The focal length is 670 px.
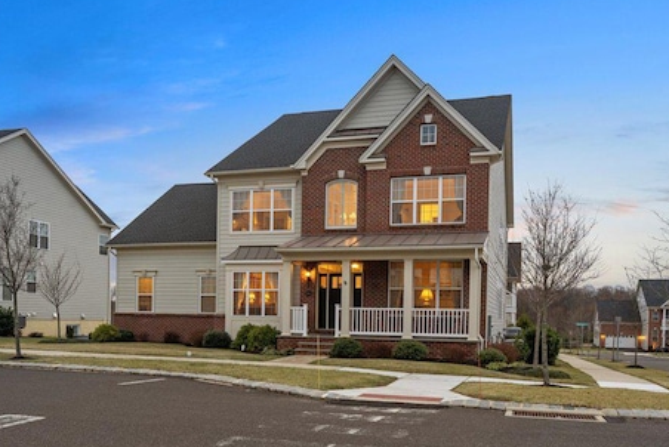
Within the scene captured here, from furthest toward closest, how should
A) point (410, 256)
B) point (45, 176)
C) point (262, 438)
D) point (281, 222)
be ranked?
point (45, 176), point (281, 222), point (410, 256), point (262, 438)

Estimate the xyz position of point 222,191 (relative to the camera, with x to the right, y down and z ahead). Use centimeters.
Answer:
(-478, -137, 2854)

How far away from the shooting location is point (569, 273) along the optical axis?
19416mm

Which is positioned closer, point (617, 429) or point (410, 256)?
point (617, 429)

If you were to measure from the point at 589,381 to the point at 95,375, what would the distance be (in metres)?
13.1

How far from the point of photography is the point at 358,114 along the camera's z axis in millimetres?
25796

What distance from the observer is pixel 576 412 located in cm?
1178

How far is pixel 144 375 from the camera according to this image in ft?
54.6

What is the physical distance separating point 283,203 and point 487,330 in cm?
955

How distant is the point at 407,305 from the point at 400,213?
12.5 feet

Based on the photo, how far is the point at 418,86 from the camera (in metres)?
24.9

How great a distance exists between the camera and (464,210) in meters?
23.5

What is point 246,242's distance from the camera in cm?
2777

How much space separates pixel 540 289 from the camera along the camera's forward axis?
1945 cm

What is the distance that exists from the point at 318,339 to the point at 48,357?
846 centimetres

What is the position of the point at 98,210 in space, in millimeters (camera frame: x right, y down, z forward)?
(-15616, -848, 44189)

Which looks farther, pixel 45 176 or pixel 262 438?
pixel 45 176

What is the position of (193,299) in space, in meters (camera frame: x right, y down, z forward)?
(-6.27, 3.37, 29.78)

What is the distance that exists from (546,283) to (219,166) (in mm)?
14965

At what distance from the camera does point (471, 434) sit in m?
9.53

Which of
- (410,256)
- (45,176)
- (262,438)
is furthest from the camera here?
(45,176)

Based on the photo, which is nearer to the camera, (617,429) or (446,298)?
(617,429)

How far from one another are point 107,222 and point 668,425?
39.8m
